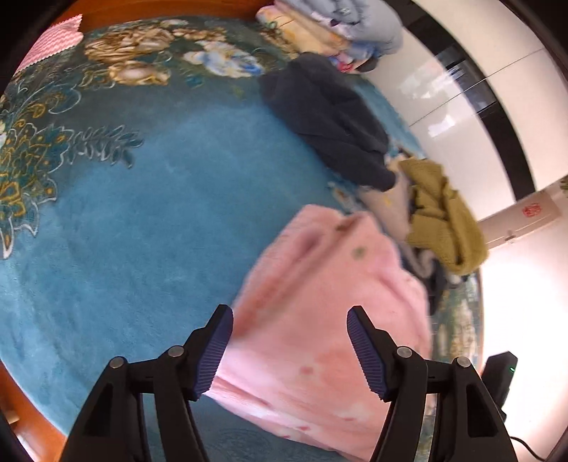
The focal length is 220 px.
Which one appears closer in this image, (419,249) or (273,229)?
(273,229)

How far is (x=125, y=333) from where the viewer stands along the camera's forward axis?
12.6 centimetres

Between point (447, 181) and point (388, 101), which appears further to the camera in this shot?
point (388, 101)

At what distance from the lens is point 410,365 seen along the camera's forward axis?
61 millimetres

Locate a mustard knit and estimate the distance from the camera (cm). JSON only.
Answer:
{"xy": [443, 216], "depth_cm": 36.9}

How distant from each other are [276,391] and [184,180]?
20.7 cm

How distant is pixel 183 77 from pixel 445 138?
1.730m

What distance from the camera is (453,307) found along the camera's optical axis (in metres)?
0.543

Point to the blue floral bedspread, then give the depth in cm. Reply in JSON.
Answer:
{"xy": [141, 220], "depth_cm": 16.2}

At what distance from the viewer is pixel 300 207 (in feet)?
0.928

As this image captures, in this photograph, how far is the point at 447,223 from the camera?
0.352 metres

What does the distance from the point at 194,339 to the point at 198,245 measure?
125 millimetres

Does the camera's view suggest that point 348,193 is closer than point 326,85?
No

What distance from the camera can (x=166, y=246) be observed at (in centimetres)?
17.0

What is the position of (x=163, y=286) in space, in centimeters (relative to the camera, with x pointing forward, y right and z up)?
(15.8, -10.1, -3.0)

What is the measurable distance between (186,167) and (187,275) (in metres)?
0.117

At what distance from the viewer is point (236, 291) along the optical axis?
195 mm

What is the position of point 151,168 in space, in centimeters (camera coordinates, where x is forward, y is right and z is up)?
(18.0, -13.7, 8.2)

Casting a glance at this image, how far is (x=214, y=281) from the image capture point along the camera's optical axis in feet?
0.610

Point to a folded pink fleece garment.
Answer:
(319,312)
